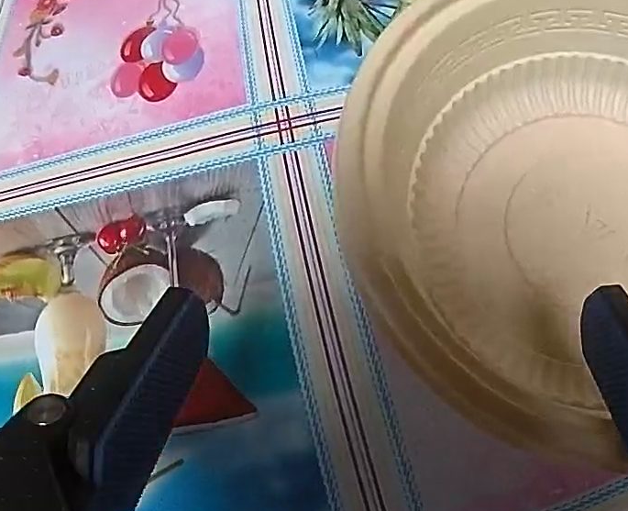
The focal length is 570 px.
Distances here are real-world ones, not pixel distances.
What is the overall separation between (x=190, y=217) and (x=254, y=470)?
80 millimetres

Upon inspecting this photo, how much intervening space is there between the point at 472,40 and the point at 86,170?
0.457ft

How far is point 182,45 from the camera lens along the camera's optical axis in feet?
0.701

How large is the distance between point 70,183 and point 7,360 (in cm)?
6.7

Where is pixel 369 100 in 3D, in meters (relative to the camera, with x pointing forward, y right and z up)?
(0.130, 0.013, 0.037)

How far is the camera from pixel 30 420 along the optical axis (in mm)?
80

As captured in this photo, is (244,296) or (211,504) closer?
(211,504)

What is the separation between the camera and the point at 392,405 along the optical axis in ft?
0.477

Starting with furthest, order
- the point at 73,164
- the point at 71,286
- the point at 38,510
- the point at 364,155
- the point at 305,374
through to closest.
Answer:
1. the point at 73,164
2. the point at 71,286
3. the point at 305,374
4. the point at 364,155
5. the point at 38,510

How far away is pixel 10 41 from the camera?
0.235 m

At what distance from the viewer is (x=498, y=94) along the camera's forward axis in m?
0.159

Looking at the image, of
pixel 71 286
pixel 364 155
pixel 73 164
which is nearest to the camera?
pixel 364 155

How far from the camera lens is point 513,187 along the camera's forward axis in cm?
15.9

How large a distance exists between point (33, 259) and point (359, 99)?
0.414 feet

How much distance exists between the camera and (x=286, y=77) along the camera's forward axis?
198mm

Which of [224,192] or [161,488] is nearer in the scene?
[161,488]

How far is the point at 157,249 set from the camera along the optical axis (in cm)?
17.5

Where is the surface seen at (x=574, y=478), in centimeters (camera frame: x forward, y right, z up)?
(12.9, 6.4, -6.1)

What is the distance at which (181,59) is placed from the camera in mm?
210

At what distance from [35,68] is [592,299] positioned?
235mm

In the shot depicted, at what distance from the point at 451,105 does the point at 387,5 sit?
0.260 feet

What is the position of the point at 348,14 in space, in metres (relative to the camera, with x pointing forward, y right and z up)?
(0.208, 0.012, 0.094)

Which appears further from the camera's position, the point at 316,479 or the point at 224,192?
the point at 224,192
